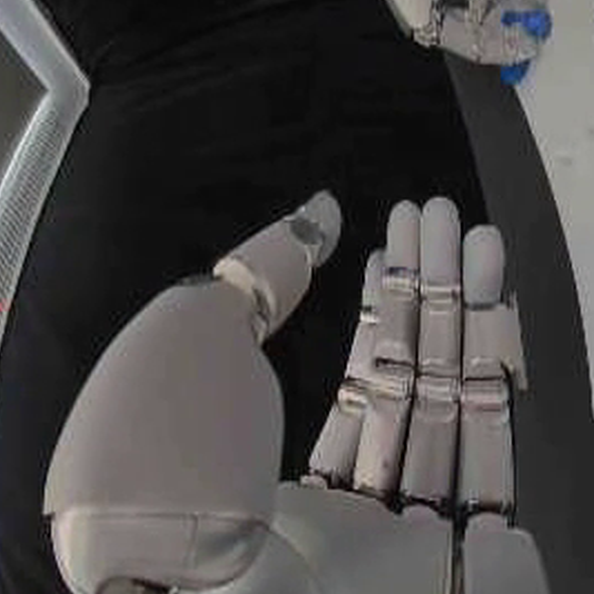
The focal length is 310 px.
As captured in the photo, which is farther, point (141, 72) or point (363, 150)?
point (141, 72)

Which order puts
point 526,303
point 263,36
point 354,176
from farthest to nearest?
point 263,36 > point 354,176 > point 526,303

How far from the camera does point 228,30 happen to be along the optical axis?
1220 mm

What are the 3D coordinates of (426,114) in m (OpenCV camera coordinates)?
(0.378, -0.431, 0.790)

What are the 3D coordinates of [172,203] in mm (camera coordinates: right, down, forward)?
(-420, -256, 963)

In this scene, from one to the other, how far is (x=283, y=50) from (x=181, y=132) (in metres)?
0.475

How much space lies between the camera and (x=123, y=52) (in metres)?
1.392

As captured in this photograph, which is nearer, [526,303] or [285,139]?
[526,303]

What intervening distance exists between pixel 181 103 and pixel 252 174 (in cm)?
55.1

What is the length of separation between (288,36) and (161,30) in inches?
30.87

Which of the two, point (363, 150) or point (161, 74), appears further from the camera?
point (161, 74)

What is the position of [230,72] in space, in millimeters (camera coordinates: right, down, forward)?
(-269, -735, 1099)

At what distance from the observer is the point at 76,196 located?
1.148m

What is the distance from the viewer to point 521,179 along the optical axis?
276mm

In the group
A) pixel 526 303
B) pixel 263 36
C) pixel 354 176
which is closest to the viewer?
pixel 526 303

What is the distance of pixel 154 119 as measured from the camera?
1.162 meters

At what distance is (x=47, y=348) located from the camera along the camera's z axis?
2.827 ft

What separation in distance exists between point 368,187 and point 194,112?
0.755m

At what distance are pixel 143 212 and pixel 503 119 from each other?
106.4 centimetres

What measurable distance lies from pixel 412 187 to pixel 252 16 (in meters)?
1.080

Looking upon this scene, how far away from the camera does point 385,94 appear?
2.792ft

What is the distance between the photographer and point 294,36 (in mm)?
1061

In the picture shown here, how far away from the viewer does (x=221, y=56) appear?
1.158 m
